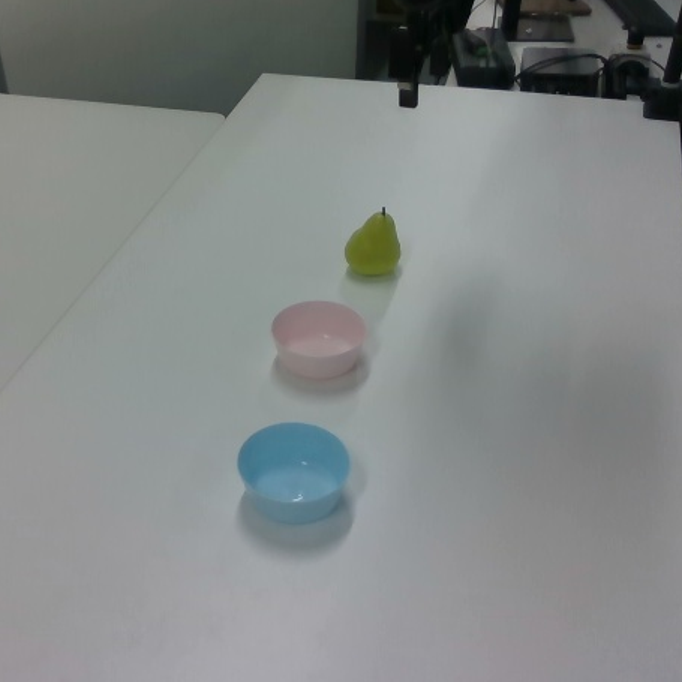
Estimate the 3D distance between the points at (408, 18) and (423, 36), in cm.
2.8
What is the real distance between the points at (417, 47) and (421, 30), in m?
0.028
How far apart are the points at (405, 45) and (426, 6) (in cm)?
4.9
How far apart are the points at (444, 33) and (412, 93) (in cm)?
8.7
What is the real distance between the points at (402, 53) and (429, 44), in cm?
4.6
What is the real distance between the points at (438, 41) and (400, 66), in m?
0.097
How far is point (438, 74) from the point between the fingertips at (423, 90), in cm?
4.4
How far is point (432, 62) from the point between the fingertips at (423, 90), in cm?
4.8
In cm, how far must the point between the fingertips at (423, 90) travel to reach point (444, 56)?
5.2
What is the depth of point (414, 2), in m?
1.021
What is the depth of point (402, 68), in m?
1.067
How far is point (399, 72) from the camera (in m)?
1.045
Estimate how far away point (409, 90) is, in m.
1.068
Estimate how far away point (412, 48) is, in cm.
102.6
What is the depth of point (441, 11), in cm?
107.3
